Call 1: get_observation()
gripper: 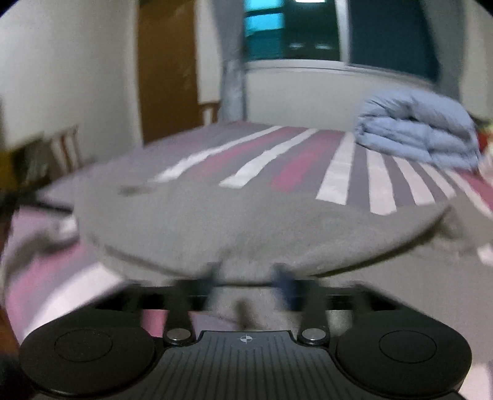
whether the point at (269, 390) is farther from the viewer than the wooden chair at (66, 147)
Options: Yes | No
No

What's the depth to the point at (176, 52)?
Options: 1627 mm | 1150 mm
1627 mm

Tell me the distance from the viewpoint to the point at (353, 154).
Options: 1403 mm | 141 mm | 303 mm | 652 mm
652 mm

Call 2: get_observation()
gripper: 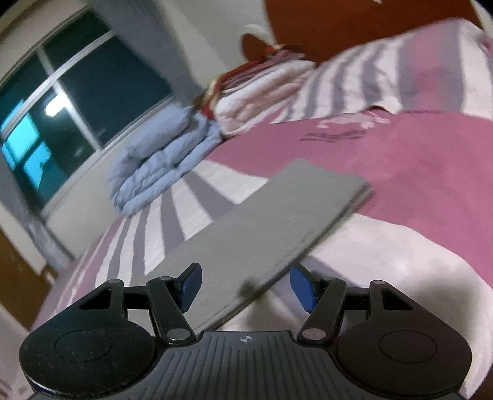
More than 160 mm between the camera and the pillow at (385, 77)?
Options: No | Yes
Yes

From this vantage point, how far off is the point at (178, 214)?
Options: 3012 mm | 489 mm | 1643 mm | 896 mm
489 mm

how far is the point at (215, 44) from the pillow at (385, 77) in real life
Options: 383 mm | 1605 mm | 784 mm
1605 mm

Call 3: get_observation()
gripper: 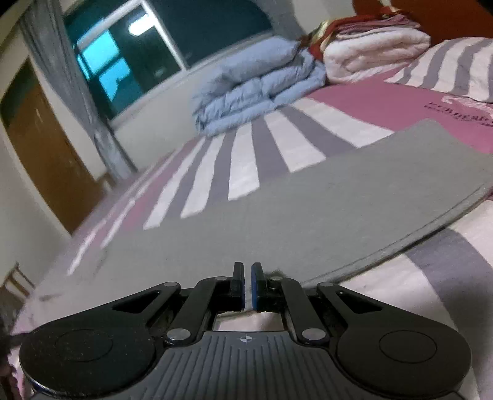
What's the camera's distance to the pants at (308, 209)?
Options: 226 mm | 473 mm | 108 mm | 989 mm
226 mm

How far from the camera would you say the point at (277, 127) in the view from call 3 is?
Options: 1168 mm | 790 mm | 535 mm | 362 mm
535 mm

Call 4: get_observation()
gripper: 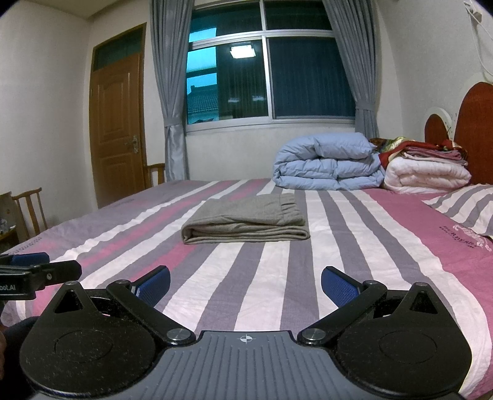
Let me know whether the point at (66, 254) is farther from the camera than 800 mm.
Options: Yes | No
No

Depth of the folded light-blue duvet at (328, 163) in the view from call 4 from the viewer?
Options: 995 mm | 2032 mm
995 mm

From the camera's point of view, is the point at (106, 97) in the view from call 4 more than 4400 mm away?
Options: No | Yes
No

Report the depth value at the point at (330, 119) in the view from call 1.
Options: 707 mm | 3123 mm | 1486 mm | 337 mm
1486 mm

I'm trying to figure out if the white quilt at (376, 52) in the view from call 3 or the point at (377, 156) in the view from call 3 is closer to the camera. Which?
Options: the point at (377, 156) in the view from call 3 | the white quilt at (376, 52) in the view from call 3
the point at (377, 156) in the view from call 3

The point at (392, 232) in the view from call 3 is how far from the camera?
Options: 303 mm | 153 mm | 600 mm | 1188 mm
153 mm

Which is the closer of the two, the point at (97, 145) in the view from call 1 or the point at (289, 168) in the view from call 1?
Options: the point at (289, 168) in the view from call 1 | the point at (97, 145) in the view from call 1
the point at (289, 168) in the view from call 1

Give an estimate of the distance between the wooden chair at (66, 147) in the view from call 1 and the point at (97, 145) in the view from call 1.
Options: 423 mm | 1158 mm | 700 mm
423 mm

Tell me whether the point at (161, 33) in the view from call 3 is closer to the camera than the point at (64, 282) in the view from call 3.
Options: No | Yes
No

